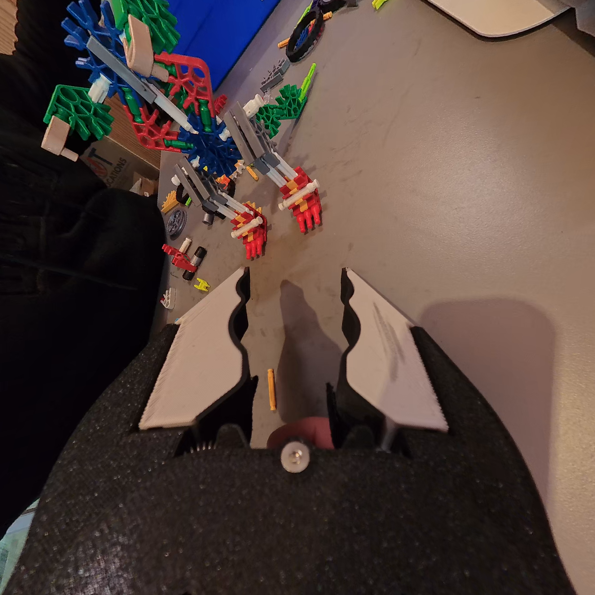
Q: Quick one: the point at x=430, y=2 or the point at x=7, y=104, which is farther out from the camera?
[A] the point at x=7, y=104
[B] the point at x=430, y=2
A: [A] the point at x=7, y=104
Q: Quick one: the point at x=209, y=582 or the point at x=92, y=297, which is farther out from the camera?
[A] the point at x=209, y=582
[B] the point at x=92, y=297
A: [B] the point at x=92, y=297
Q: Quick one: the point at x=211, y=265 or the point at x=344, y=148, which is farther out from the camera?
[A] the point at x=344, y=148
[B] the point at x=211, y=265
A: [B] the point at x=211, y=265
Q: Give the depth of the point at x=114, y=171 relative to the camera.
[A] 254.4 cm
[B] 507.5 cm
[C] 127.6 cm
[D] 1012.4 cm
A: [A] 254.4 cm
Q: How far apart, point to point, are the point at x=211, y=265 and the point at x=7, y=104?
[A] 32.1 cm
[B] 61.0 cm
[C] 16.9 cm
A: [A] 32.1 cm
Q: Checking: how far is the point at x=344, y=148 from the point at x=114, y=171?
[A] 1796.7 cm
[B] 1016.2 cm
[C] 325.0 cm
[D] 574.7 cm
A: [C] 325.0 cm
Q: How far off is the point at x=430, y=2 from the point at x=92, y=297?
[A] 35.9 cm
[B] 170.8 cm
[C] 372.7 cm
[D] 78.3 cm
A: [A] 35.9 cm
